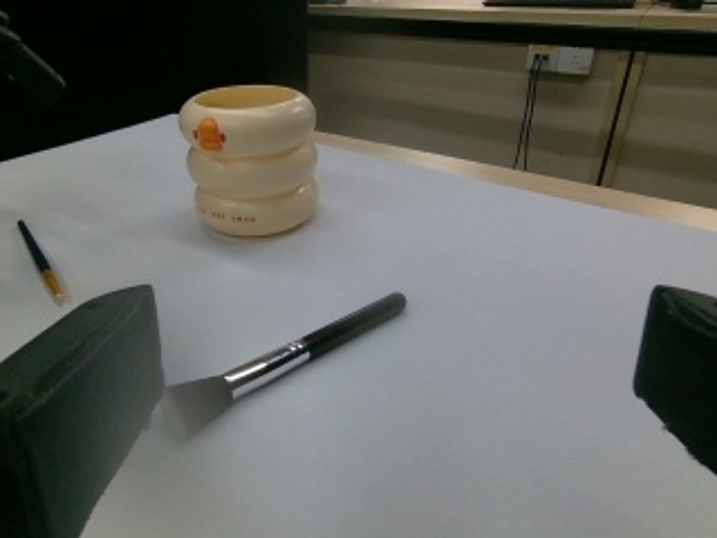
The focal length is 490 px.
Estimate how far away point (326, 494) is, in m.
0.196
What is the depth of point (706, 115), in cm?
123.3
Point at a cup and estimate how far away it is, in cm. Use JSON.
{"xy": [247, 124], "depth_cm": 33.2}
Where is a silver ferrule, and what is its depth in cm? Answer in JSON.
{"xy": [283, 359], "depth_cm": 25.1}
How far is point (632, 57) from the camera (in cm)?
126.2
